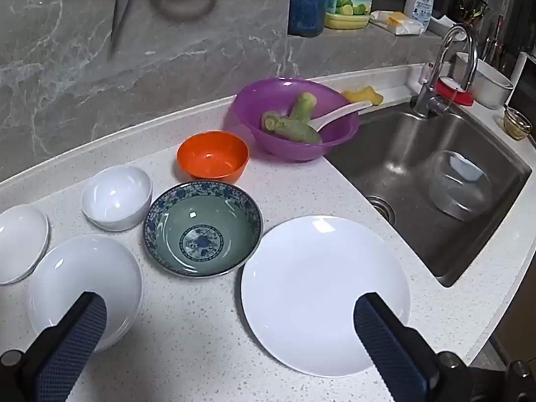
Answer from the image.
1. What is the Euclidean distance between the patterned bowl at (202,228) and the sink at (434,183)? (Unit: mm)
Just about 767 millimetres.
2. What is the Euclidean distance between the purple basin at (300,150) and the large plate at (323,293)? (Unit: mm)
Just about 227 millimetres.
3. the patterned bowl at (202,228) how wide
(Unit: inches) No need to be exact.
I'd say 6 inches.
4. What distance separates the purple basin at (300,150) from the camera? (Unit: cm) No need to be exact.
It's 47 centimetres away.
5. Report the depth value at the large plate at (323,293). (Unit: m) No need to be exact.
Its depth is about 0.37 metres.
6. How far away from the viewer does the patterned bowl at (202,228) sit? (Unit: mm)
428 millimetres or so.
